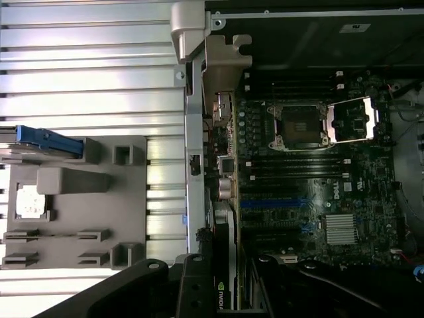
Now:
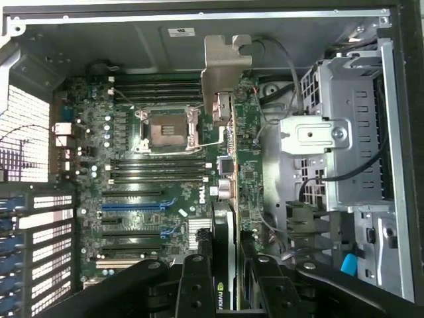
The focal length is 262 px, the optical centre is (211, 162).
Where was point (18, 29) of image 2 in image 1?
[217, 23]
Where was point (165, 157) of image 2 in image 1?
[300, 153]
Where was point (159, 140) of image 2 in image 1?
[292, 137]
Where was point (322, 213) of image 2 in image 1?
out of view
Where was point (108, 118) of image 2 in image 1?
[243, 114]
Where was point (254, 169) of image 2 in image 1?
[386, 165]
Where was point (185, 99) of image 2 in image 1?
[316, 95]
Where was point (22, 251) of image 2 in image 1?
hidden
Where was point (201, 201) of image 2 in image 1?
[335, 197]
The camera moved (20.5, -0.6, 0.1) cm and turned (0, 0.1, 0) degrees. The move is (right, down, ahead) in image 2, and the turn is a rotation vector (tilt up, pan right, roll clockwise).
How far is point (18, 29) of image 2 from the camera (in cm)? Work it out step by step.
Same point in image 1: (217, 23)
Lens distortion: small
Corrected for the turn = (217, 23) rotated by (0, -0.1, 0) degrees = (217, 23)
Parallax in x = 217 - 18 = 199 px
Pixels from centre = 217 - 211 = 6 px
Depth = (focal length × move right - pixels from centre × move ahead) / parallax = (262 × 20.5 - 6 × 0.1) / 199 = (5371 - 0.6) / 199 = 5370.4 / 199 = 27.0 cm
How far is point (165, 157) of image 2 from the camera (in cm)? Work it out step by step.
Same point in image 1: (300, 153)
Lens distortion: small
Corrected for the turn = (300, 153) rotated by (0, -0.1, 0) degrees = (299, 153)
Parallax in x = 299 - 165 = 134 px
Pixels from centre = 299 - 211 = 88 px
Depth = (focal length × move right - pixels from centre × move ahead) / parallax = (262 × 20.5 - 88 × 0.1) / 134 = (5371 - 8.8) / 134 = 5362.2 / 134 = 40.0 cm
